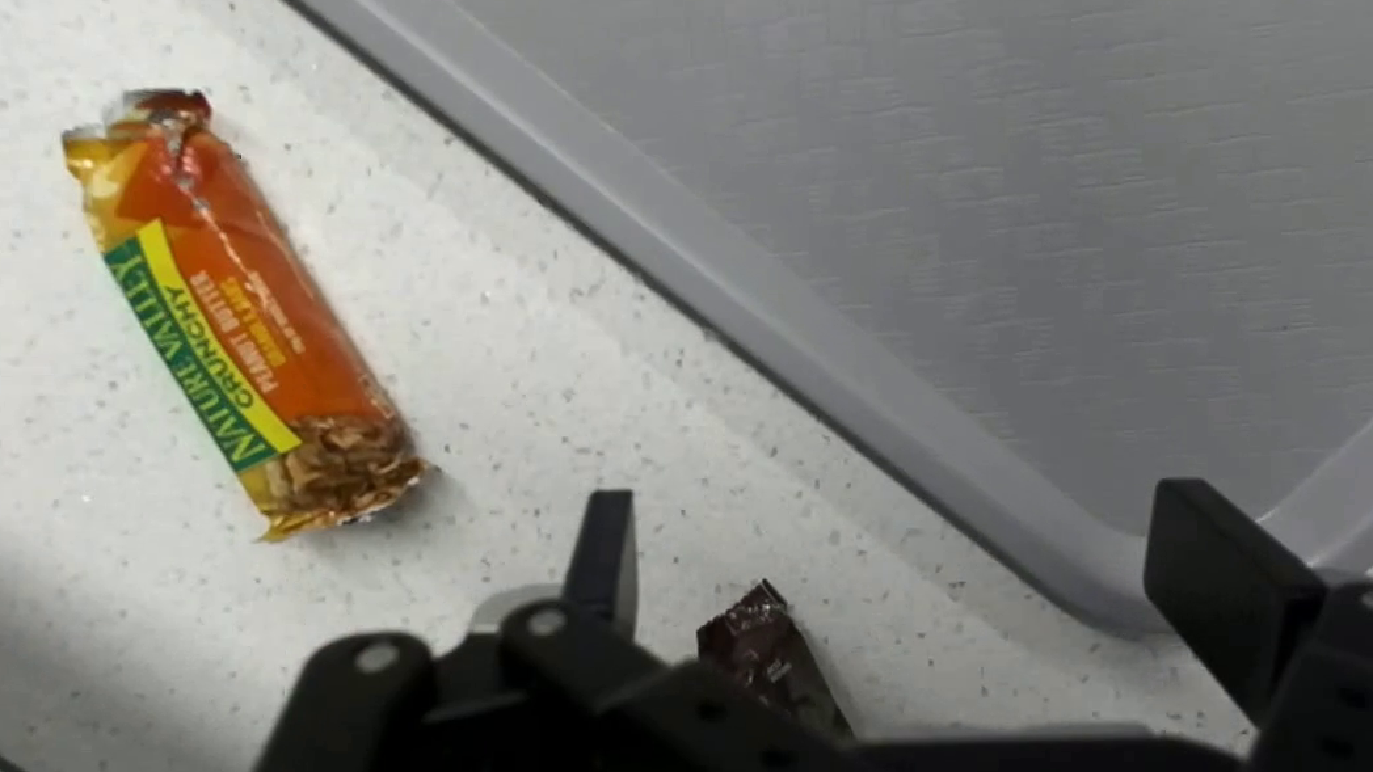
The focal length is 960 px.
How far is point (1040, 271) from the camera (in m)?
0.25
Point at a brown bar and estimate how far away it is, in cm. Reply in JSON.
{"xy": [770, 662], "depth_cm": 26.3}
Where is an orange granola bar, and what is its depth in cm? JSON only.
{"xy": [245, 320], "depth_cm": 24.6}
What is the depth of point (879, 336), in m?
0.26
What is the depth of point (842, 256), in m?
0.25
